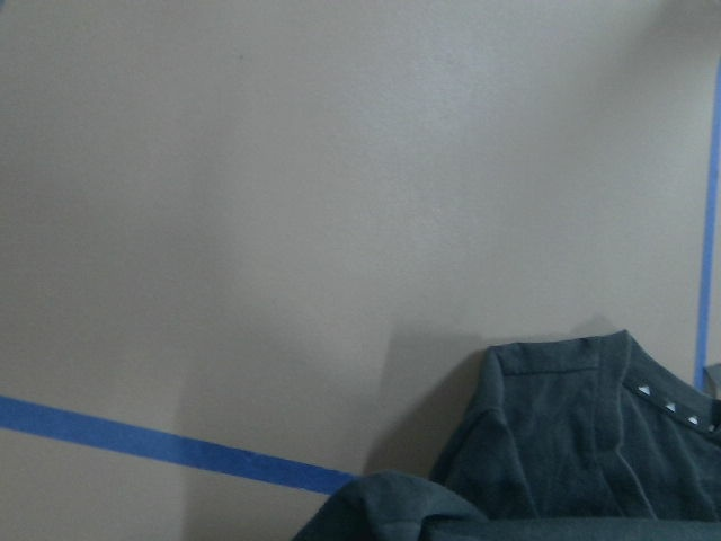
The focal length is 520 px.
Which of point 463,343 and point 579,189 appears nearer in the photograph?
point 463,343

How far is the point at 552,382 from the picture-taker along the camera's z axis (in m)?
0.262

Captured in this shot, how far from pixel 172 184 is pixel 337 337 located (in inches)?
3.64

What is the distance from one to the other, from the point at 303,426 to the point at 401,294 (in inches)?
2.89

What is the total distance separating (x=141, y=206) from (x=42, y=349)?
0.062m

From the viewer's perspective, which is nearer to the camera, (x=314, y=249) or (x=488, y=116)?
(x=314, y=249)

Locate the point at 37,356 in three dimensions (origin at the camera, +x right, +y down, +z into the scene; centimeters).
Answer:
(-11.3, 2.9, 18.2)

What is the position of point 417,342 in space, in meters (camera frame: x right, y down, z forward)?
(0.026, 0.032, 0.243)

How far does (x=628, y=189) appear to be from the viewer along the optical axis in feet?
1.030

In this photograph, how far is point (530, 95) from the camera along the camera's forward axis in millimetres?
293

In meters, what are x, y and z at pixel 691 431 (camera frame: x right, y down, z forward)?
(0.191, 0.091, 0.302)

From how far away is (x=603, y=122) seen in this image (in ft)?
1.028

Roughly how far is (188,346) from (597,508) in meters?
0.214

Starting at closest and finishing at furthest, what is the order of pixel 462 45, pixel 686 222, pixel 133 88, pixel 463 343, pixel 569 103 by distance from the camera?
pixel 133 88 < pixel 463 343 < pixel 462 45 < pixel 569 103 < pixel 686 222

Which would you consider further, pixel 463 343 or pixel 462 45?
pixel 462 45

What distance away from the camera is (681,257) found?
1.065 feet

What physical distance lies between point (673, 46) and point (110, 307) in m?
0.379

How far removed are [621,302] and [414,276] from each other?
0.444 feet

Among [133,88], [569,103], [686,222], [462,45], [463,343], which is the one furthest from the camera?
[686,222]

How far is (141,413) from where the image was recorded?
19.3 centimetres

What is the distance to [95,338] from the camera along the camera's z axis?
191mm

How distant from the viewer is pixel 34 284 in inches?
7.29

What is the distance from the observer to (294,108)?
0.770 feet
